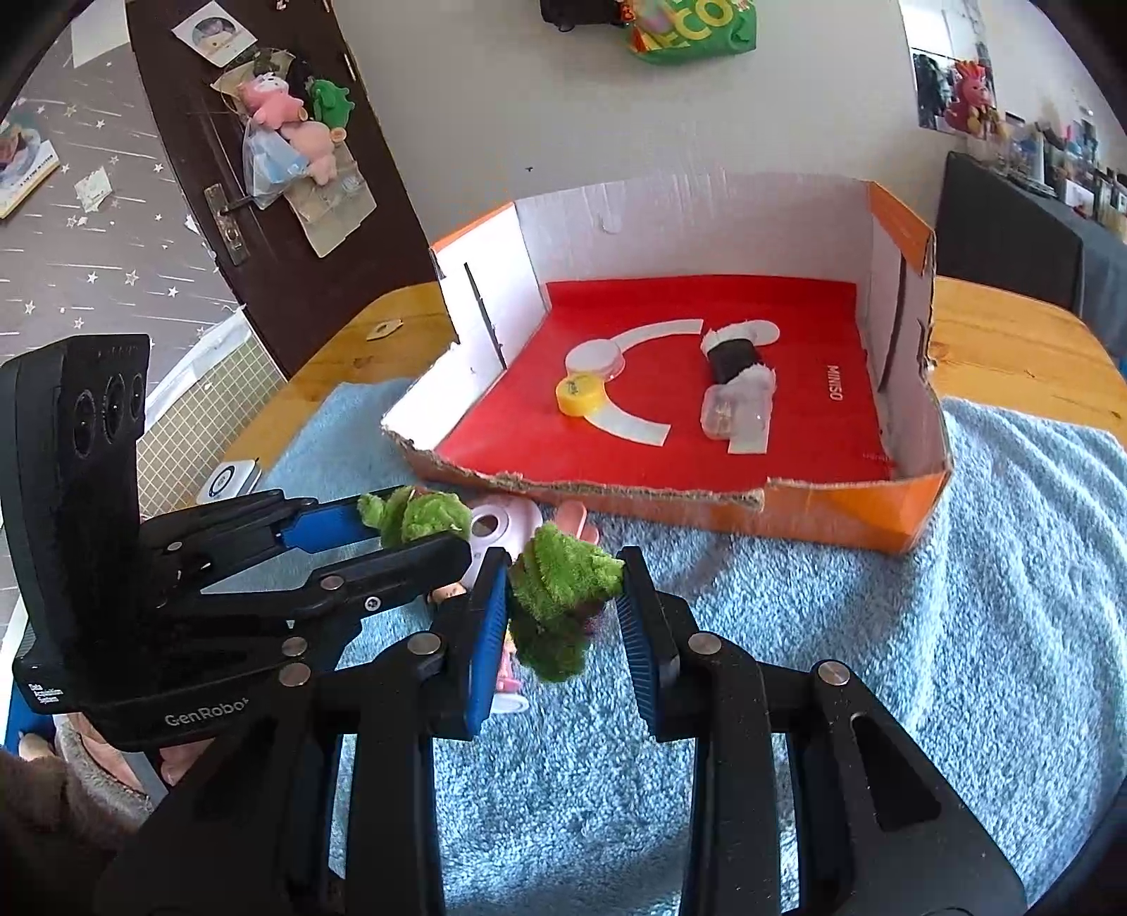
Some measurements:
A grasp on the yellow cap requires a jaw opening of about 29 millimeters.
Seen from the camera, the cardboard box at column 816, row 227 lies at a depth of 228 millimeters.
